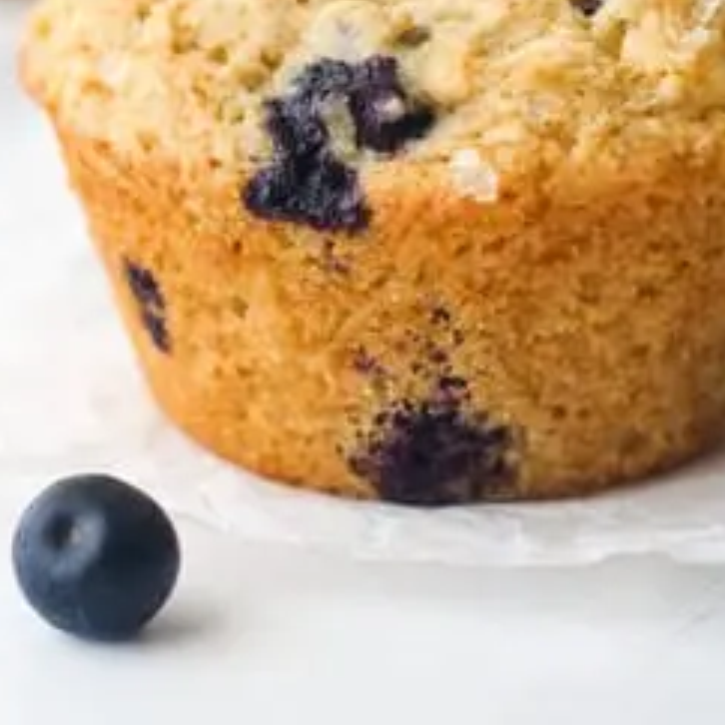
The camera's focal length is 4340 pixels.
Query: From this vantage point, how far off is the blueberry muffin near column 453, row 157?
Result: About 369 mm
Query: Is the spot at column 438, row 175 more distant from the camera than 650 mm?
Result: No
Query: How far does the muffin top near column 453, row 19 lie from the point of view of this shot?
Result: About 381 mm
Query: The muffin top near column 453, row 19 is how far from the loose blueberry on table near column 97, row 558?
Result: About 57 mm
